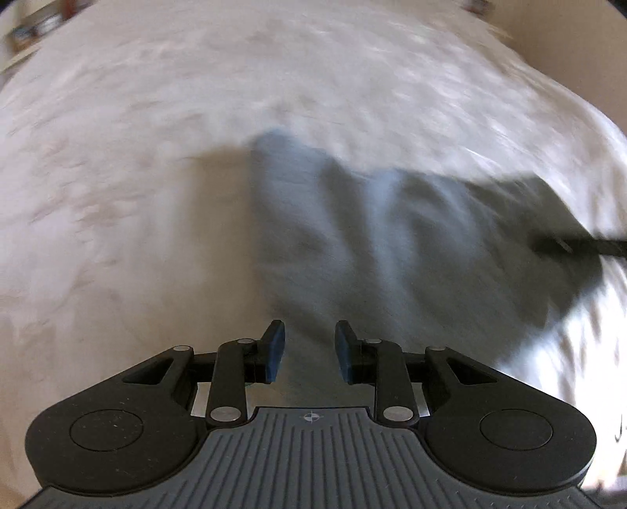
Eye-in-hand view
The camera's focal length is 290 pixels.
The range from the camera to the spot at pixel [231, 489] is 39 mm.
From where the picture was taken, the spot at pixel [348, 65] is about 378 mm away.
The direct distance between the pants at [352, 235] and the spot at pixel [328, 304] works out to 62 mm.
The distance from the bedspread at [137, 176] to the spot at pixel [399, 373] is 277 mm.
Looking through the camera, the bedspread at [137, 176] is about 238 mm away.
The estimated depth of the pants at [352, 235] from the camera is 233 mm.
In this image, the depth of the spot at pixel [399, 373] is roughly 79 mm.
